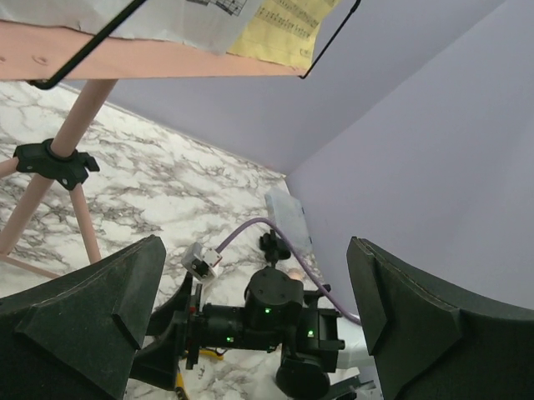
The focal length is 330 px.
1. If you traced a finger across the picture starting from its right side, would it hit the pink leg at (77, 195) after the yellow sheet-music page at (280, 33)?
yes
2. Put a dot at the midpoint of the yellow sheet-music page at (280, 33) and the pink leg at (77, 195): is the yellow sheet-music page at (280, 33) to the dot's right or left?
right
